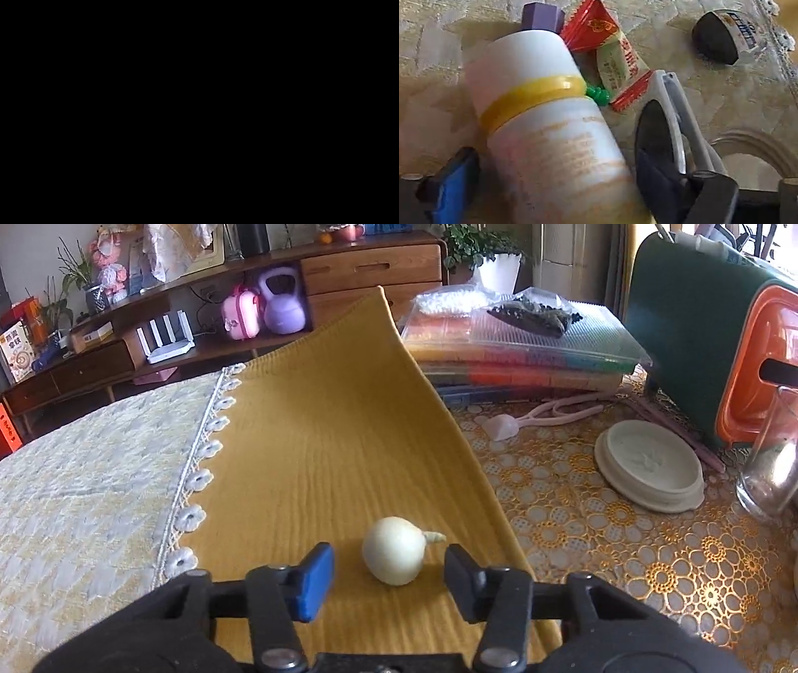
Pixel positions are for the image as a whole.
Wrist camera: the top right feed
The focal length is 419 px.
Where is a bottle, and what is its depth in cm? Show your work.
Position in the image: (556, 131)
Edges: (503, 187), (612, 134)
Size in the image = sqrt((612 - 503)**2 + (187 - 134)**2) = 121 px
Real size ~ 4.0 cm
Distance = focal length * real size / size in the image = 419 * 4.0 / 121 = 13.9 cm
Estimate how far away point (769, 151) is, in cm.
17.8
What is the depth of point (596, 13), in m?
0.204
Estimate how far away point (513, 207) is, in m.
0.130
